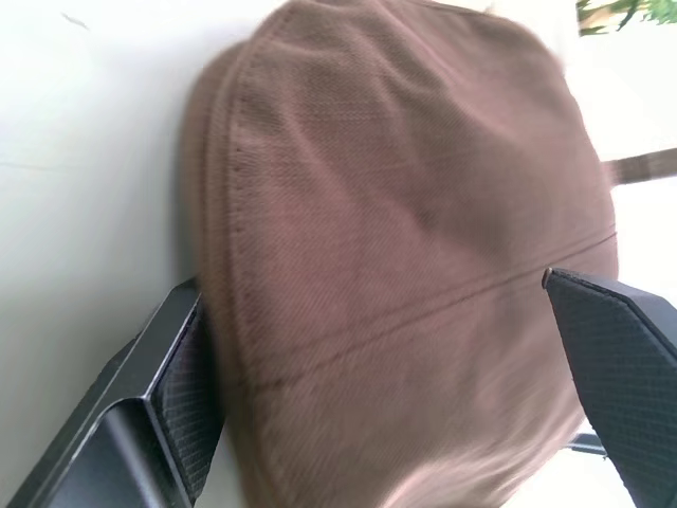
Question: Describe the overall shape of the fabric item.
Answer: Roughly rectangular with rounded corners

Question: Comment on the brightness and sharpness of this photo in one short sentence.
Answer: The photo is brightly lit, with washed-out white areas and some blur.

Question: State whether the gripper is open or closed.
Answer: Open, around the fabric

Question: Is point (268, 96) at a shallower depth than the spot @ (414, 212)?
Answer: yes

